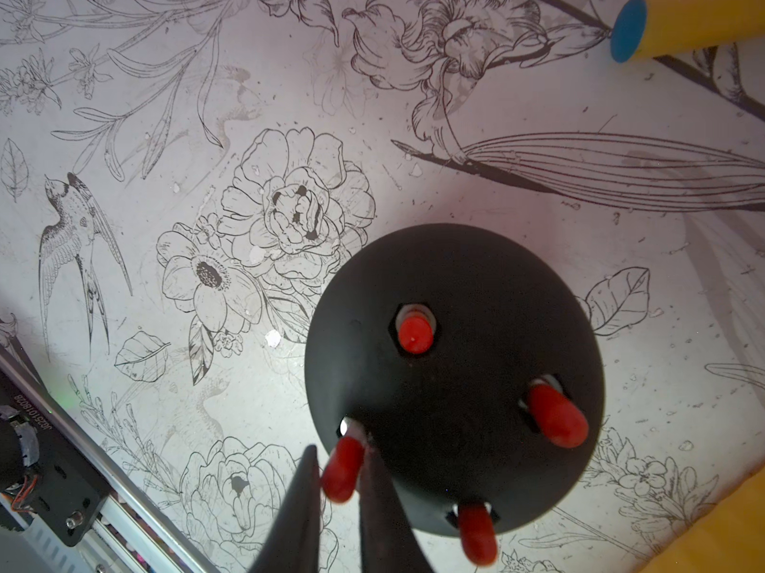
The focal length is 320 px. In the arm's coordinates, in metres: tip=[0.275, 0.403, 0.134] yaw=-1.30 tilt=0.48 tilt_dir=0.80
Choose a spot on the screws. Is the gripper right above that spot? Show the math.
Screws: pixel (346, 426)
Spot straight below the gripper: (338, 464)
Offset right in the picture ≈ 0.000 m
Offset up in the picture ≈ 0.007 m
Picture right, in the arm's axes = (cos(yaw), sin(yaw)) = (cos(-1.30), sin(-1.30)) = (0.267, -0.964)
Picture up, in the arm's axes = (-sin(yaw), cos(yaw)) = (0.964, 0.267)
Move = offset right * picture right + offset up * picture up = 0.000 * (0.267, -0.964) + 0.007 * (0.964, 0.267) = (0.007, 0.002) m
Target = tip + move = (0.275, 0.403) + (0.007, 0.002) = (0.282, 0.405) m
Distance to move = sqrt(0.007^2 + 0.002^2) = 0.007 m
Lined up (within 0.02 m)? 0.007 < 0.02, so yes
